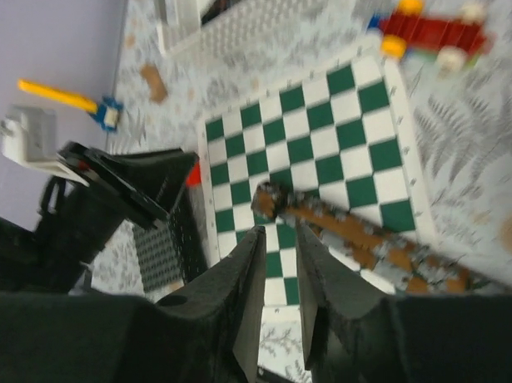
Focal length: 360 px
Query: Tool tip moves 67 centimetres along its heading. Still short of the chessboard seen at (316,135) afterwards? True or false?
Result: false
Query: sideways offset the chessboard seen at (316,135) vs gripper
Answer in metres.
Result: right by 0.046 metres
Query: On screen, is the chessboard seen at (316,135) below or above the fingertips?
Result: above
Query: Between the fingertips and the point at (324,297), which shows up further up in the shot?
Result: the fingertips
